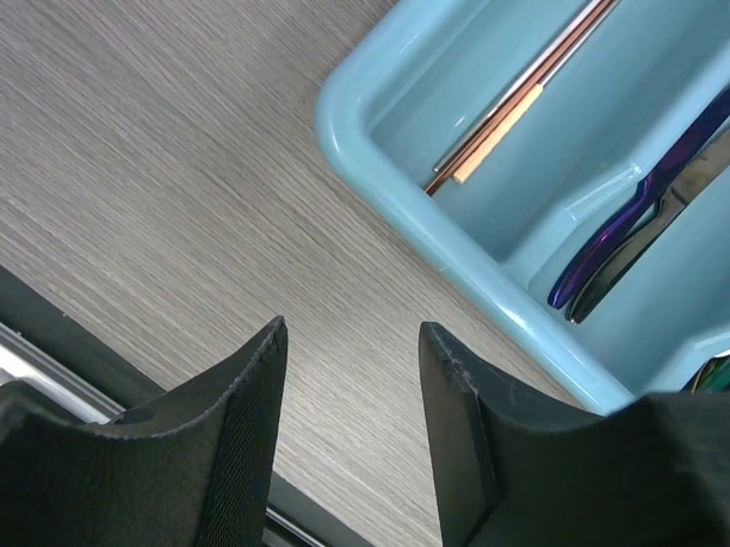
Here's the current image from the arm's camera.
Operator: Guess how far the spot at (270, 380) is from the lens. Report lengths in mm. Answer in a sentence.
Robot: The spot at (270, 380) lies at roughly 122 millimeters from the camera.
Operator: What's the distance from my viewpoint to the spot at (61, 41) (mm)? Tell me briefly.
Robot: The camera depth at the spot at (61, 41) is 256 millimeters.
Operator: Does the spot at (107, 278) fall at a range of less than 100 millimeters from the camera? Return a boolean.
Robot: false
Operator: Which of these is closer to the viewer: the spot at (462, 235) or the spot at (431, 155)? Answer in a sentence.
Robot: For the spot at (462, 235) versus the spot at (431, 155), closer to the camera is the spot at (462, 235).
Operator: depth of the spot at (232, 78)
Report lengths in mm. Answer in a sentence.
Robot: The distance between the lens and the spot at (232, 78) is 271 millimeters.
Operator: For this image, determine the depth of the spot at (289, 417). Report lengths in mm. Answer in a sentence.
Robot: The camera is separated from the spot at (289, 417) by 298 millimeters.
